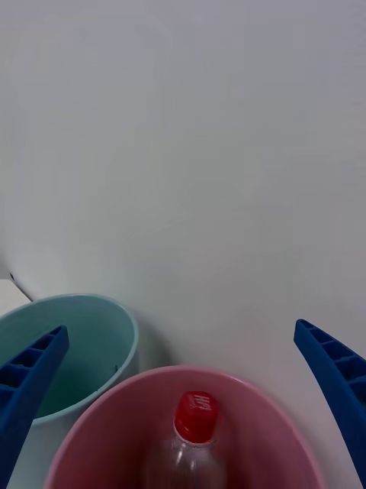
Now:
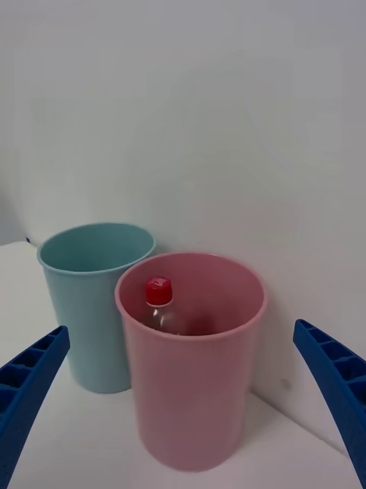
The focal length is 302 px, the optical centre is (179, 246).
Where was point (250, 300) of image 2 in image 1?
[291, 475]
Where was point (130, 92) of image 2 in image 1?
[100, 115]
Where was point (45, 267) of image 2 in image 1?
out of view
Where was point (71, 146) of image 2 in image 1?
[40, 182]
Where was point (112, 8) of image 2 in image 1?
out of view
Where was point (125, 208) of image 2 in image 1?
[105, 270]
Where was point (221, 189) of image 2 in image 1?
[239, 276]
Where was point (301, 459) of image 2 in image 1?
out of view
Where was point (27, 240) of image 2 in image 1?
[11, 277]
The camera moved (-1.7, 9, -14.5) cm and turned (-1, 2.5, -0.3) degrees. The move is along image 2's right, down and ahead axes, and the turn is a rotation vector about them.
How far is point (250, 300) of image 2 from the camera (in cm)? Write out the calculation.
Same point in image 1: (291, 475)
Lens distortion: too large to triangulate
Estimated depth ≈ 35.4 cm
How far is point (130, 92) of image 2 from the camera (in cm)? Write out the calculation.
Same point in image 1: (100, 115)
Lens distortion: small
Without the rotation = (100, 115) rotated by (1, -2.5, 0.3) degrees = (86, 107)
Parallax in x = 86 - 130 = -44 px
Pixels from centre = 86 - 179 = -93 px
Depth = (focal length × move right - pixels from centre × move ahead) / parallax = (302 × (-1.7) - (-93) × (-14.5)) / (-44) = (-513.4 - 1348.5) / (-44) = -1861.9 / (-44) = 42.3 cm
